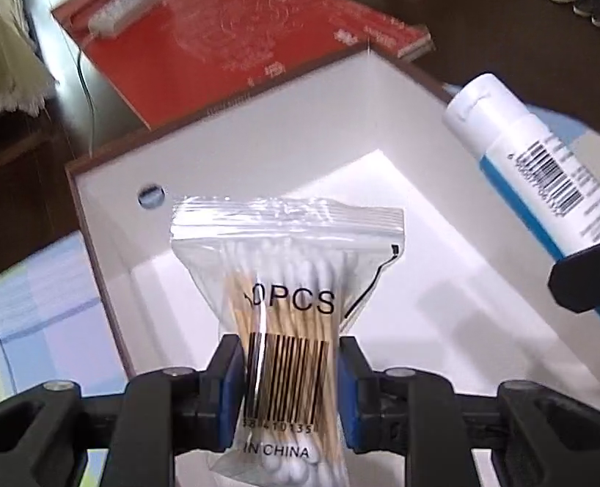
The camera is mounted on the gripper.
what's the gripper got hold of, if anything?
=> a clear bag of cotton swabs
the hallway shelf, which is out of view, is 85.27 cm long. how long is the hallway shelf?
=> 85.27 cm
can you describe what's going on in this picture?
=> a black two-fingered gripper has a clear zip bag of cotton swabs between its fingers, above an open box with a white inside. a white and blue tube with a barcode is off to the right. behind the box there's a flat red item on a dark floor, and some pastel checked fabric shows around the box.
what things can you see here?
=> a bag of cotton swabs, a white and blue tube, an open box, a flat red item, a pale cable, checked fabric and black gripper fingers.
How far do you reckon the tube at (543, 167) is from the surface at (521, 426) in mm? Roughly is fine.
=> 127
